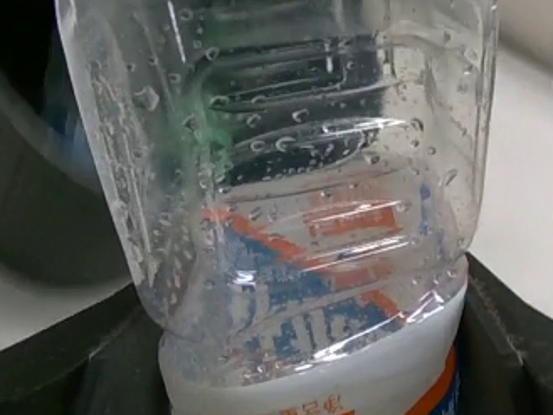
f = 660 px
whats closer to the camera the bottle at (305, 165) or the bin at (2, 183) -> The bottle is closer.
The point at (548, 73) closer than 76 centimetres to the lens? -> No
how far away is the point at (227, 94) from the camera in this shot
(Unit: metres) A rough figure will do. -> It's 0.10 metres away.
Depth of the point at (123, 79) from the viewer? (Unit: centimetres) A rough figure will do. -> 11 centimetres.
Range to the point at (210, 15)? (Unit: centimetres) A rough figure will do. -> Looks like 10 centimetres.
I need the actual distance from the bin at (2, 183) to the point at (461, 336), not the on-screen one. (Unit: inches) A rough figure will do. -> I'd say 11 inches.
